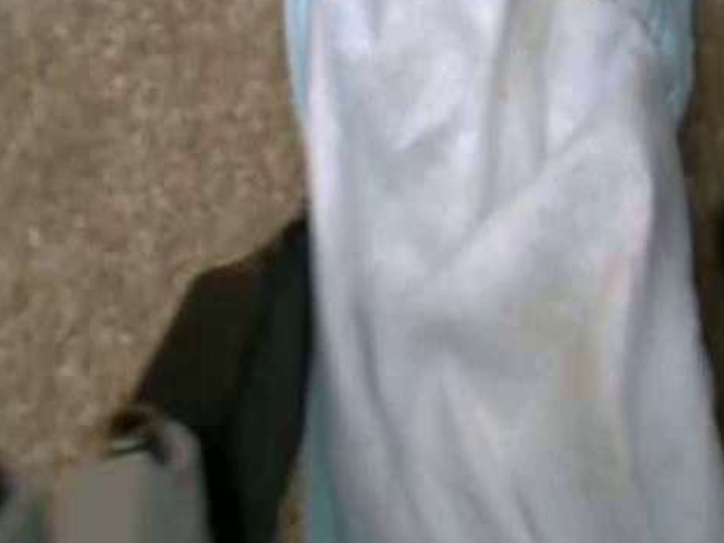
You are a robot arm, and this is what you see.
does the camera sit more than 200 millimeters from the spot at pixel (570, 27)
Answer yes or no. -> no
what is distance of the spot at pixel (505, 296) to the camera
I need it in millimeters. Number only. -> 109
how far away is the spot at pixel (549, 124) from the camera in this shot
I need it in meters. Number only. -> 0.112
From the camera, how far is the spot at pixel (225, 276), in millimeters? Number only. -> 110
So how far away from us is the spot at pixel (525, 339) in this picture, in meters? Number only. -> 0.107
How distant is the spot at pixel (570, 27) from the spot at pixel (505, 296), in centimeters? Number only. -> 3.3
